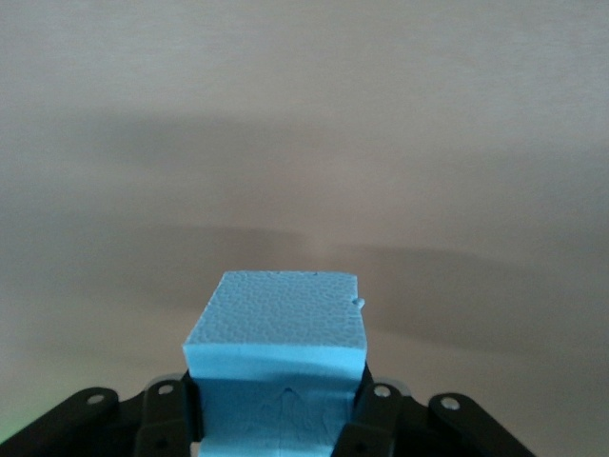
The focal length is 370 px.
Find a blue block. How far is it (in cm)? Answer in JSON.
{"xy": [276, 345], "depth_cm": 11.3}
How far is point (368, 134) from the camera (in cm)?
21.8
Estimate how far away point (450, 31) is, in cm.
19.3
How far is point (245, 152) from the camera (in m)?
0.23
